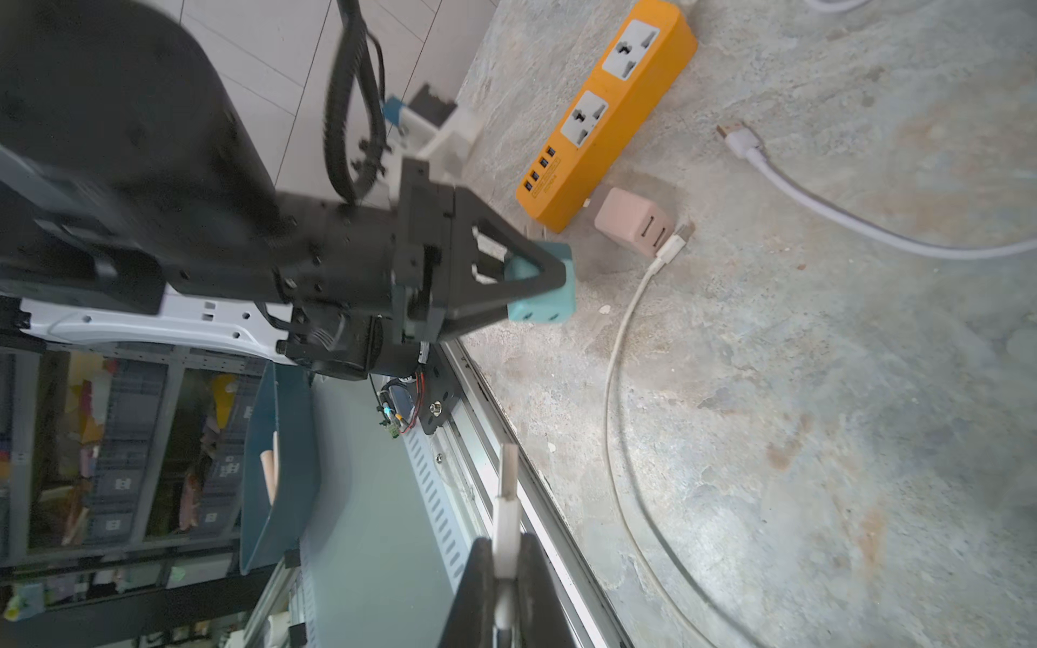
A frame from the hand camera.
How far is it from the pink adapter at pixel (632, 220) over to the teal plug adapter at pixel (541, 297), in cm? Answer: 7.5 centimeters
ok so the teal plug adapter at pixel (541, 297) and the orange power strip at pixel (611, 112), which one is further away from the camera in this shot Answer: The orange power strip
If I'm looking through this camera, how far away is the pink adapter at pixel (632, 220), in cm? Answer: 23.2 centimeters
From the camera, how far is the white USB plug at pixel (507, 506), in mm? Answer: 95 millimeters
